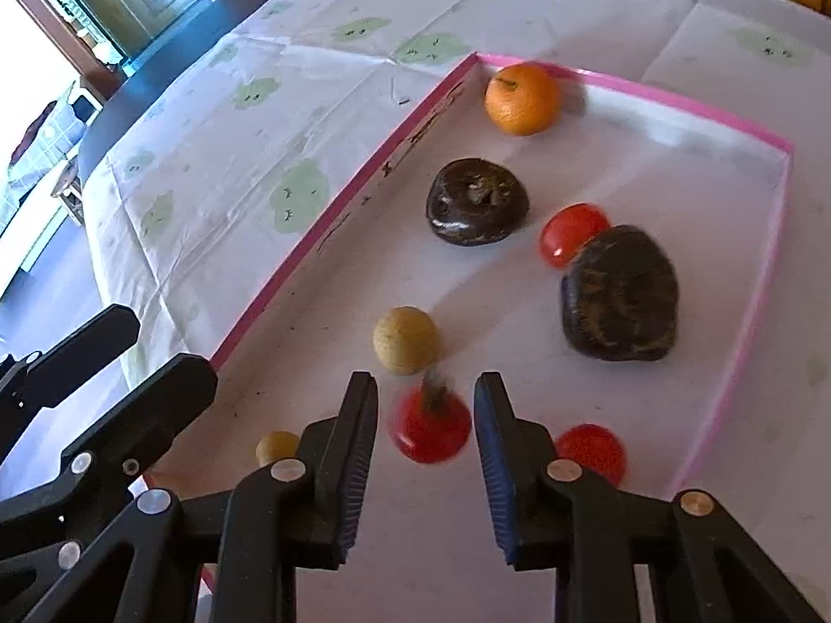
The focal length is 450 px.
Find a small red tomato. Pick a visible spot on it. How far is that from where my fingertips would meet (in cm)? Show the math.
Where the fingertips would meet: at (429, 388), depth ≈ 12.9 cm
Small red tomato: at (570, 228), depth ≈ 17.2 cm
Forward = object depth − fingertip depth = 17.2 − 12.9 = 4.3 cm
Right of the fingertips ≈ 5.7 cm
Down from the fingertips ≈ -5.1 cm
Straight-line distance = √(forward² + right² + down²) = √(4.3² + 5.7² + (-5.1)²) = 8.8 cm
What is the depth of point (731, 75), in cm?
21.4
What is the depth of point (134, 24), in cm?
301.0
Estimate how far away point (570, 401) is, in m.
0.160
